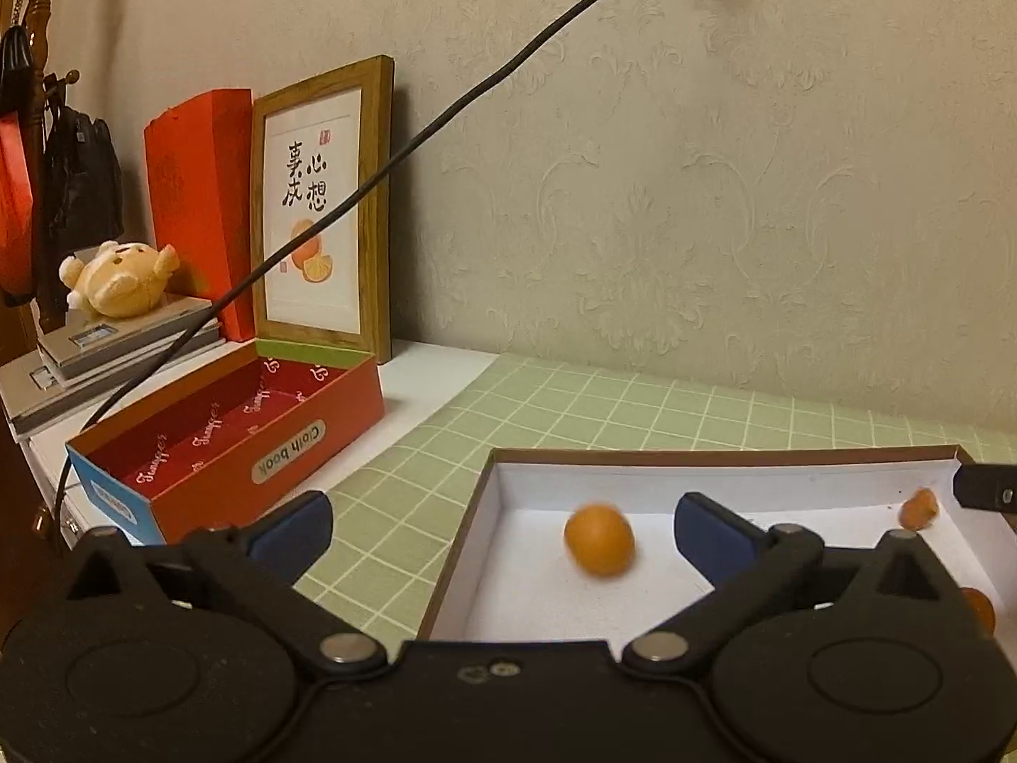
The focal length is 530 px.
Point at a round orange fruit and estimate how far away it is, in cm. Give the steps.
Location: (600, 540)
Opposite edges: (568, 553), (632, 529)
Apparent size = √((632 − 568)² + (553 − 529)²) = 68 px
Real size ≈ 3.7 cm
Depth = focal length × real size ÷ apparent size = 530 × 3.7 ÷ 68 = 28.8 cm
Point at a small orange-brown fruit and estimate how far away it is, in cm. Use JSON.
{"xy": [918, 507], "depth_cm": 25.8}
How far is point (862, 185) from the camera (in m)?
0.36
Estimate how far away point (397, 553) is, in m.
0.30
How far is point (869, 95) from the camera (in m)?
0.33
